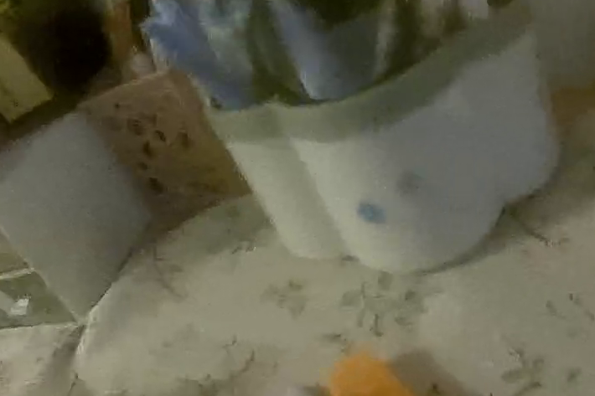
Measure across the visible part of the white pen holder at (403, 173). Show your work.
Physical size ≈ 13.8 cm
Edge pixels: (265, 210), (549, 106)
Size in pixels = √((549 - 265)² + (210 - 106)²) = 302 px
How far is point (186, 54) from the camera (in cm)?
22.8
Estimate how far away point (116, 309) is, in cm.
33.2
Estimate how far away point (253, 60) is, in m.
0.226
